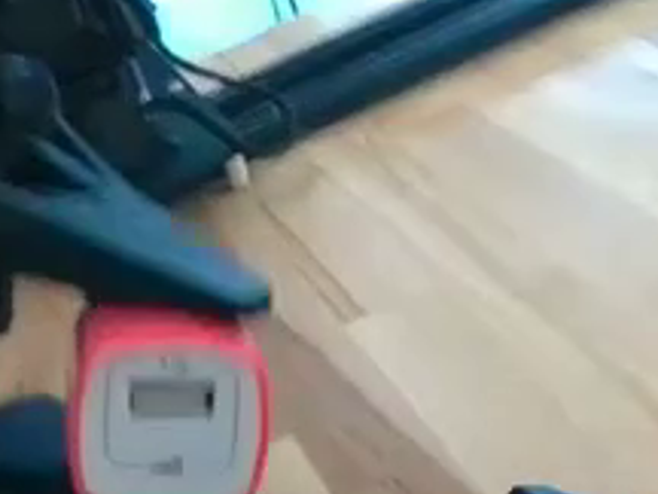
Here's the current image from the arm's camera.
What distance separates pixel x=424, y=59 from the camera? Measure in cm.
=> 60.9 cm
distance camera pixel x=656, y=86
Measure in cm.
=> 54.1 cm
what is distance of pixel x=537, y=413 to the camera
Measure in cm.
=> 37.3 cm
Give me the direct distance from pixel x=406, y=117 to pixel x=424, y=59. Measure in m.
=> 0.047 m
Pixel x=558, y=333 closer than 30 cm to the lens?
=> no
